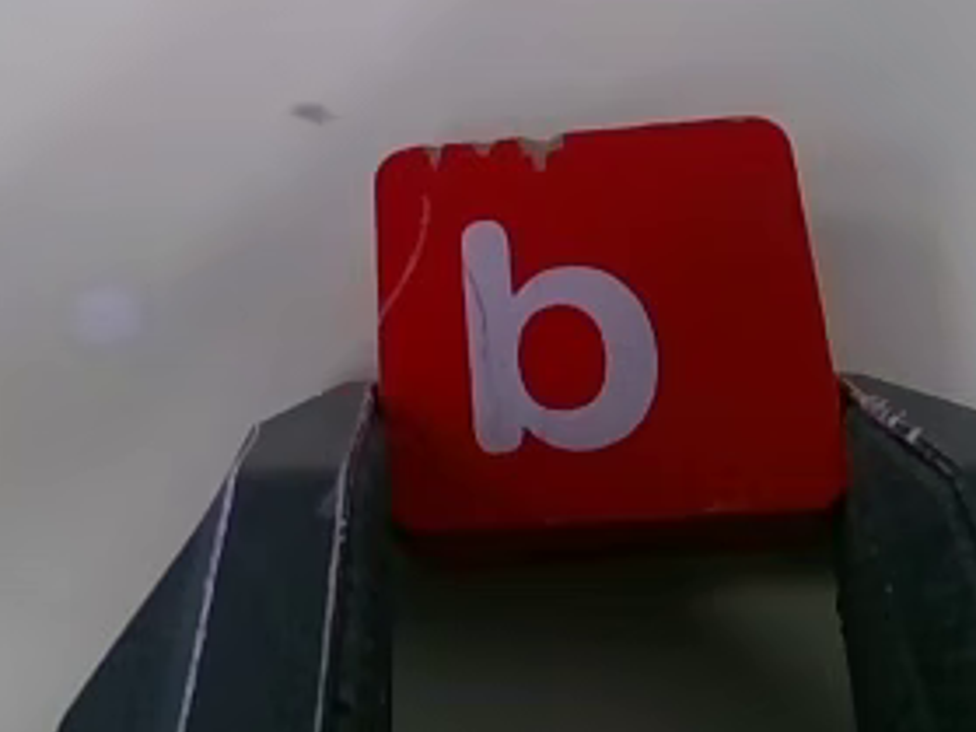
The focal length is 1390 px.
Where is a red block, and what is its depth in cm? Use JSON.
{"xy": [599, 295], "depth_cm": 9.8}
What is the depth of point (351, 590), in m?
0.071
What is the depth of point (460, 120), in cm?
12.1
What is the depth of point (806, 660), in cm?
9.6
